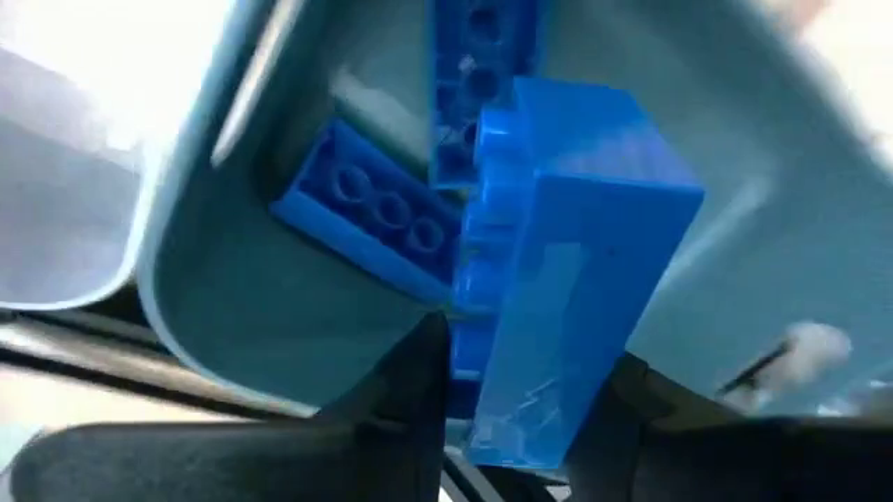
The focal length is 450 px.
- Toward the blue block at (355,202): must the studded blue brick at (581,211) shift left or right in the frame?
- Left.
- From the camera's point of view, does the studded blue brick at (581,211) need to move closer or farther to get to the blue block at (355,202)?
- Farther.
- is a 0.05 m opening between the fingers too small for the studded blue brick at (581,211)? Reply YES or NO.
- NO.
